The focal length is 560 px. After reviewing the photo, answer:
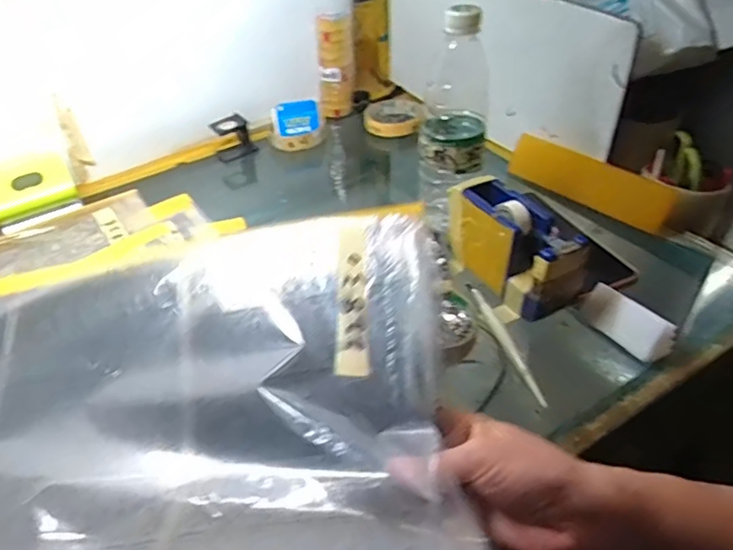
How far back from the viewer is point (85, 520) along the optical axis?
34.9 centimetres

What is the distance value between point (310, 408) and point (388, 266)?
0.119 meters

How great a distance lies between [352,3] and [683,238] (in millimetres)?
580

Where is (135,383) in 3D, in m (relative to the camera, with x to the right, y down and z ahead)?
(-0.168, 0.078, 0.394)

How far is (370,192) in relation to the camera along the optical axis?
113.3cm

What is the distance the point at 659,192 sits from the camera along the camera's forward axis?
62.1 cm

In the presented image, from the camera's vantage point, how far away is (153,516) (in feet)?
1.146

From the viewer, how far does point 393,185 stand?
43.67 inches

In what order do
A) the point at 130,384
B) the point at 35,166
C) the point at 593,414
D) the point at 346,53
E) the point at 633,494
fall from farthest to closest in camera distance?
the point at 346,53 → the point at 35,166 → the point at 593,414 → the point at 130,384 → the point at 633,494

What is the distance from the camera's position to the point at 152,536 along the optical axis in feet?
1.103

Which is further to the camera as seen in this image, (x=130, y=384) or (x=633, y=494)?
(x=130, y=384)

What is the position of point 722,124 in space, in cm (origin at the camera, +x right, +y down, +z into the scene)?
(36.0, -15.4, 61.4)

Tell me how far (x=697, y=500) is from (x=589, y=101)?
1.465ft

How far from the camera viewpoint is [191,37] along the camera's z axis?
919 mm

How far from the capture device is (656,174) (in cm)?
66.1

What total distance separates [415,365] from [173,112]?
80.9 centimetres

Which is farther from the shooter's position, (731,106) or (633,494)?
(731,106)

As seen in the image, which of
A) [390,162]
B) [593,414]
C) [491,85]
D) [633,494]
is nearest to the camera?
[633,494]

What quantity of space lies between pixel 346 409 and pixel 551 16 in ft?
1.684

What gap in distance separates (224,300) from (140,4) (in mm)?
704

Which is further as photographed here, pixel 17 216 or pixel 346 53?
pixel 346 53

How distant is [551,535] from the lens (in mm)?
317

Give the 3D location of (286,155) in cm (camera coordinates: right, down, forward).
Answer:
(-12.4, -18.2, 84.7)
